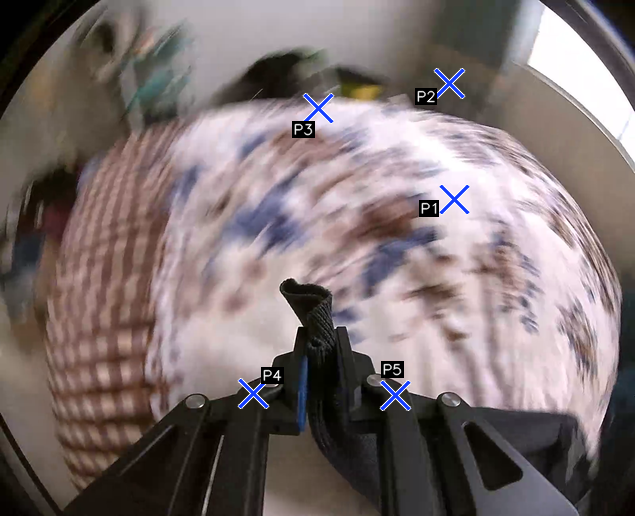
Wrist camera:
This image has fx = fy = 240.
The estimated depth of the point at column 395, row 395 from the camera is 7 centimetres.
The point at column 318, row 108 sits 47 centimetres from the camera.
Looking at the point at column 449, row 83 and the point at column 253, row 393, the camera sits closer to the point at column 253, row 393.
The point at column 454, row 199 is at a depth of 35 centimetres.
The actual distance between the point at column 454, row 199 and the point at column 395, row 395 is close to 38 centimetres.
